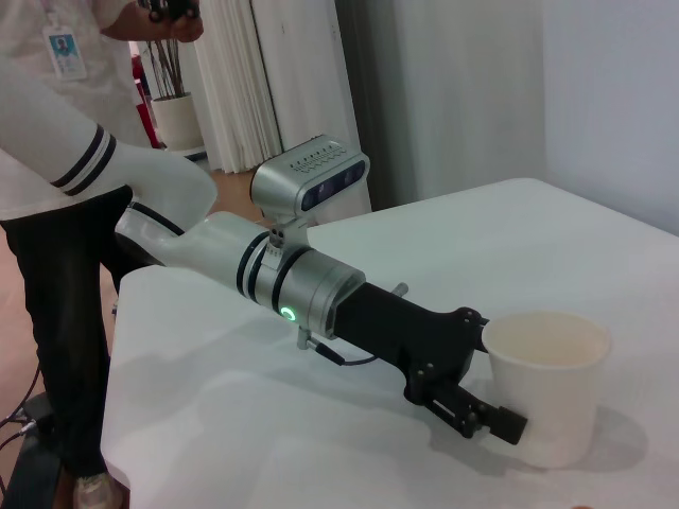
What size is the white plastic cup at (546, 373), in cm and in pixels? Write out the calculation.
Actual size ≈ 10.4 cm
Edges: (546, 312), (546, 468)
Apparent size = 468 − 312 = 156 px
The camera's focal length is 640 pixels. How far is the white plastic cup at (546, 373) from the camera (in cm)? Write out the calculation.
Depth = focal length × actual size / apparent size = 640 × 10.4 / 156 = 42.7 cm
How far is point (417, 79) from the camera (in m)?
1.50
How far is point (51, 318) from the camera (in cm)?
125.8
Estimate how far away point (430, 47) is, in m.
1.39
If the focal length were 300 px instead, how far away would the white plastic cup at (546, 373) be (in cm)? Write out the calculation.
Depth = focal length × actual size / apparent size = 300 × 10.4 / 156 = 20.0 cm
